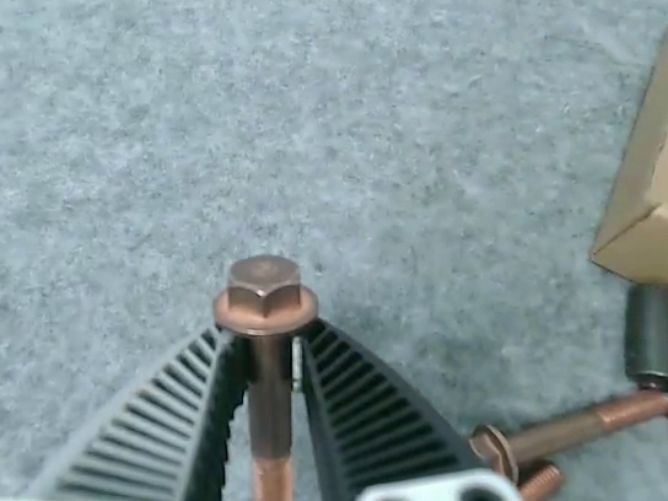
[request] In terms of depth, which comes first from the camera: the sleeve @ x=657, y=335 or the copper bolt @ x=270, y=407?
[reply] The copper bolt.
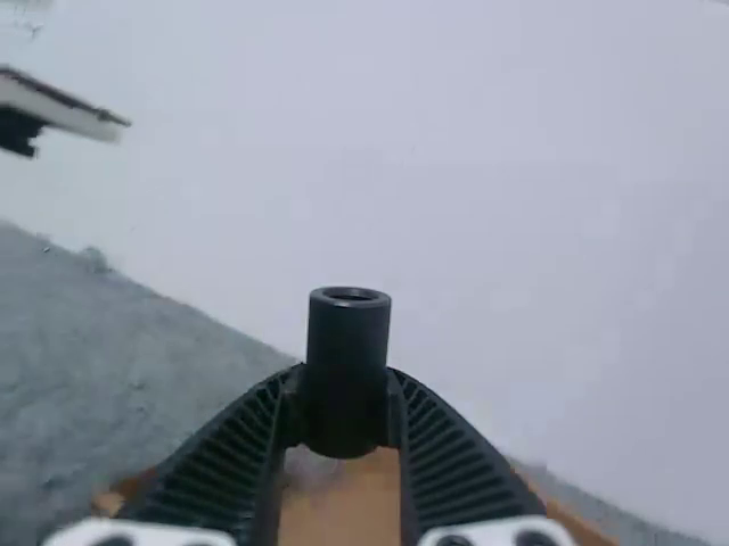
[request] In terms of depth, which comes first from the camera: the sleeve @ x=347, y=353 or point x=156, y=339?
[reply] The sleeve @ x=347, y=353.
